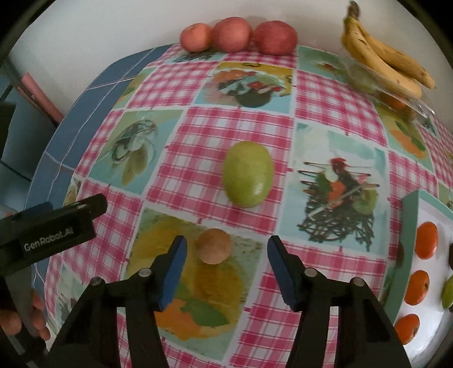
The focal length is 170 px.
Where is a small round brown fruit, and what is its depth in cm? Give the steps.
Pixel: (213, 247)
Opposite edges: (211, 228), (217, 264)
Apparent size = √((217 - 211)² + (264 - 228)²) = 36 px
Real size ≈ 2.6 cm
Distance = focal length · real size / apparent size = 170 · 2.6 / 36 = 12.3 cm
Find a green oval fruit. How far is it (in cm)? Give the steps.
Pixel: (248, 173)
Opposite edges: (243, 208), (251, 141)
Apparent size = √((251 - 243)² + (208 - 141)²) = 67 px
Real size ≈ 4.9 cm
Distance = focal length · real size / apparent size = 170 · 4.9 / 67 = 12.4 cm
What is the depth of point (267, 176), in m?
0.114
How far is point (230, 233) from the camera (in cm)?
13.6
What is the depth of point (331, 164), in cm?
14.1
